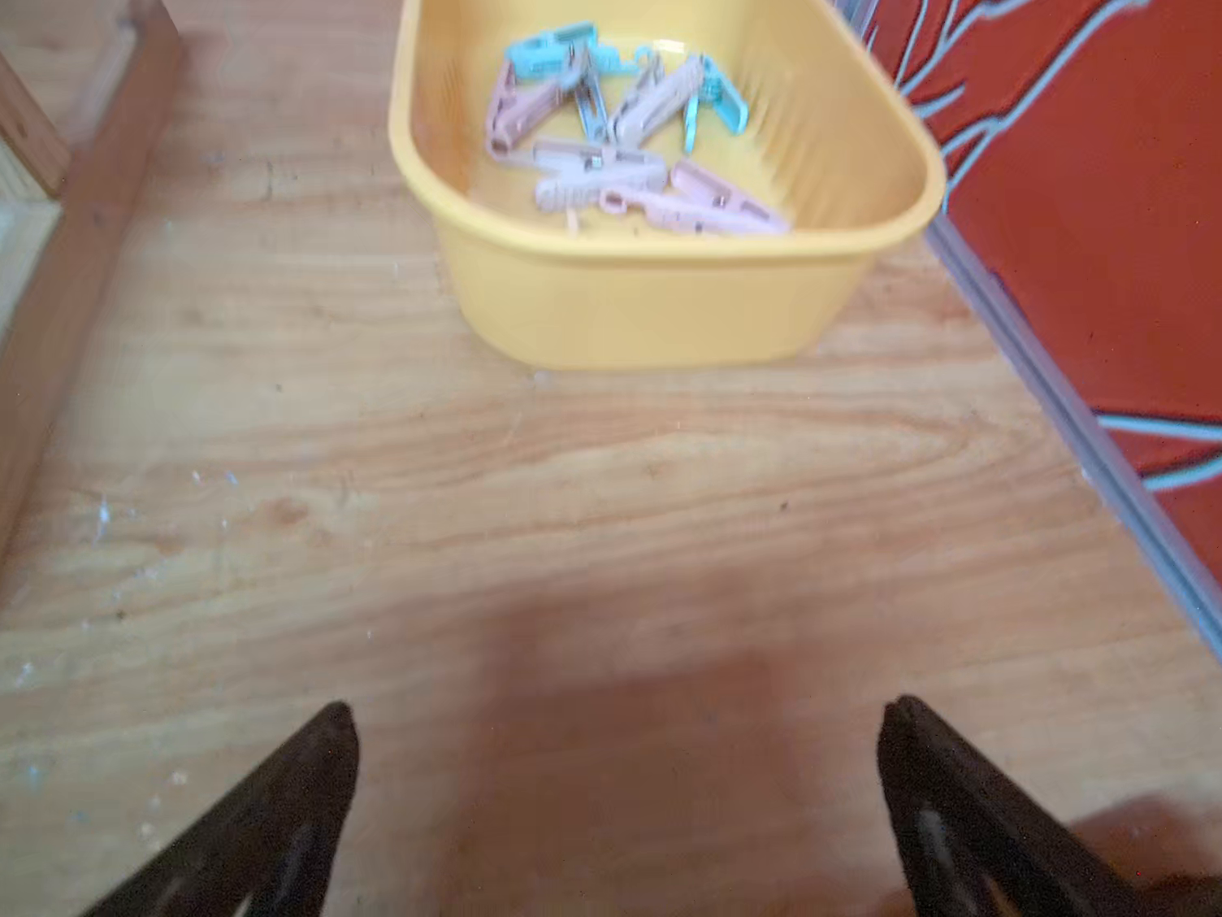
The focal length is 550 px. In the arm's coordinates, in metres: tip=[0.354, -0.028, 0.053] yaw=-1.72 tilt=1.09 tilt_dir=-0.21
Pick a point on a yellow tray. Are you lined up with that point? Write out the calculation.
Yellow tray: at (626, 295)
Spot straight below the gripper: (604, 758)
Error right in the picture ≈ 0.000 m
Error up in the picture ≈ 0.103 m
Picture right, in the arm's axes = (cos(yaw), sin(yaw)) = (cos(-1.72), sin(-1.72)) = (-0.149, -0.989)
Picture up, in the arm's axes = (-sin(yaw), cos(yaw)) = (0.989, -0.149)
Move = error right * picture right + error up * picture up = 0.000 * (-0.149, -0.989) + 0.103 * (0.989, -0.149) = (0.102, -0.015) m
New position = tip + move = (0.354, -0.028) + (0.102, -0.015) = (0.456, -0.043) m
Distance to move = sqrt(0.102^2 + (-0.015)^2) = 0.103 m
Lined up (within 0.02 m)? 0.103 >= 0.02, so no
